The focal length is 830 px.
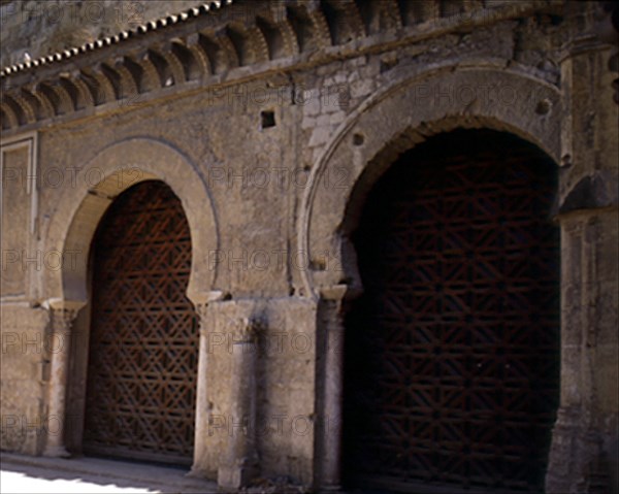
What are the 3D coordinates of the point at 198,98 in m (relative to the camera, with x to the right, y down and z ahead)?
(-1.15, -1.54, 8.62)

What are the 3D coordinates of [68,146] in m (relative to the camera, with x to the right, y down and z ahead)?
(-2.84, -1.18, 9.83)

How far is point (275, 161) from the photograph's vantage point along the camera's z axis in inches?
312

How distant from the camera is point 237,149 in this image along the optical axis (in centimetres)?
823

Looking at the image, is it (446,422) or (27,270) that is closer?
(446,422)

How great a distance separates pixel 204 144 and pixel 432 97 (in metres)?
2.62

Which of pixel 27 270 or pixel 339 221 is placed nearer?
pixel 339 221

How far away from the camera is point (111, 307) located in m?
9.93

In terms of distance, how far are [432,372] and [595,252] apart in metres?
2.11

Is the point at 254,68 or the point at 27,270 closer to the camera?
the point at 254,68

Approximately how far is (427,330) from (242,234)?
2009 mm

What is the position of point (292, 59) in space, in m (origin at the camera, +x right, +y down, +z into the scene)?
(-0.16, -1.76, 7.82)

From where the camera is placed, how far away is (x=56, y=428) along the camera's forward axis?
9453 millimetres

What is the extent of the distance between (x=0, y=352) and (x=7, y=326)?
327mm

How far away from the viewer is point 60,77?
9.44m

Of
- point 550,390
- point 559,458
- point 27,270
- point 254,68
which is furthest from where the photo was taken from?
point 27,270

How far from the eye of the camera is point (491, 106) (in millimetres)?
6605

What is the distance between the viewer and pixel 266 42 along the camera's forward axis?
26.0 feet

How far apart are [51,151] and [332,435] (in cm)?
511

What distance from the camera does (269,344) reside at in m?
7.66

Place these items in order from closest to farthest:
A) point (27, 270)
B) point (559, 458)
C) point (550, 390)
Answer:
point (559, 458)
point (550, 390)
point (27, 270)

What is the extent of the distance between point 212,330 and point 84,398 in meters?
2.74

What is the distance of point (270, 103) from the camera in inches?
317
